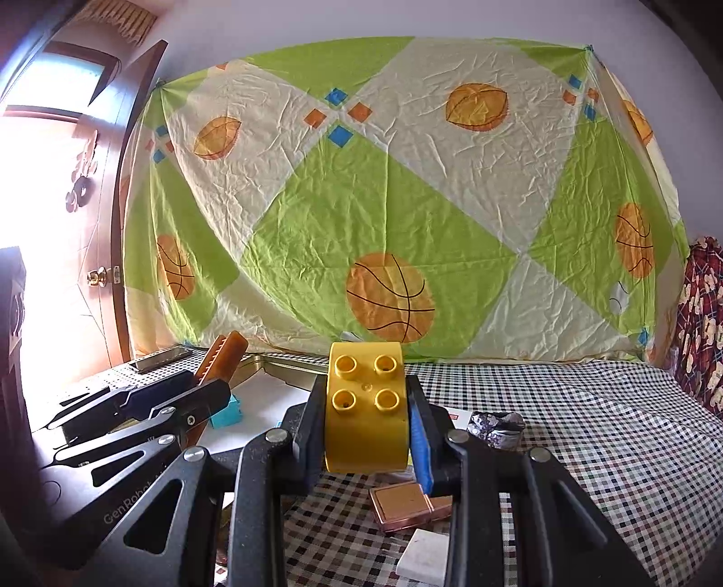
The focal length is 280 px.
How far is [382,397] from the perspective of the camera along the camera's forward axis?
0.100 metres

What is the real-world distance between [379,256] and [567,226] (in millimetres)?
364

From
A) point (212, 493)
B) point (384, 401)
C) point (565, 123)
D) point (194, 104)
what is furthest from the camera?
point (194, 104)

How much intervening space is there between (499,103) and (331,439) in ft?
1.983

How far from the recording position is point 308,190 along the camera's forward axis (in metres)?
0.471

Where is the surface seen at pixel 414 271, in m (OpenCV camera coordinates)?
(0.085, -0.068, 0.465)

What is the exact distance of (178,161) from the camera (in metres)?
0.506

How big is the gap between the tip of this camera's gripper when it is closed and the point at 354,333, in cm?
38.3

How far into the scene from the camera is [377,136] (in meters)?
0.435

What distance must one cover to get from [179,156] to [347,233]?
1.644ft

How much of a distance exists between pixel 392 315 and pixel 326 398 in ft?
1.271

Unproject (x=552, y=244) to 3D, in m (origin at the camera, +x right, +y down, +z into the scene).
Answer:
(0.340, -0.121, 0.410)

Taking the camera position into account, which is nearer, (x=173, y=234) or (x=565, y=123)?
(x=565, y=123)

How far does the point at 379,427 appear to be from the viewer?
0.095 metres

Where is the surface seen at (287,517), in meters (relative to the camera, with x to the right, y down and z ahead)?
(-0.062, 0.167, 0.172)

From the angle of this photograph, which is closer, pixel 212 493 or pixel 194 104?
pixel 212 493

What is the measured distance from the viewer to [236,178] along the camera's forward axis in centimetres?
48.9

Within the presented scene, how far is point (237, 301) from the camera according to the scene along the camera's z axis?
22.01 inches

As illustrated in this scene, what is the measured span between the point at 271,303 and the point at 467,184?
44.1cm

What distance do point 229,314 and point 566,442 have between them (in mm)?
646

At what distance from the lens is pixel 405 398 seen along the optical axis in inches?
3.99

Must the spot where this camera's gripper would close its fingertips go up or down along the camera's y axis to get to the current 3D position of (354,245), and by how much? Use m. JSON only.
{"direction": "up", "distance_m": 0.151}

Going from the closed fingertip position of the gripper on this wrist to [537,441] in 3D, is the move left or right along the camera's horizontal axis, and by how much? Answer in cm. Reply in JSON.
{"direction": "right", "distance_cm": 19.6}

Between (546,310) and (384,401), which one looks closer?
(384,401)

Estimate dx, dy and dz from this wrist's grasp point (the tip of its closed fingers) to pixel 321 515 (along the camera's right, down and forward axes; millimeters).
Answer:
(-36, 129, 49)

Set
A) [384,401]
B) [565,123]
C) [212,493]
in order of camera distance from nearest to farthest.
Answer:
1. [212,493]
2. [384,401]
3. [565,123]

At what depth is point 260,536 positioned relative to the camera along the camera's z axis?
41 mm
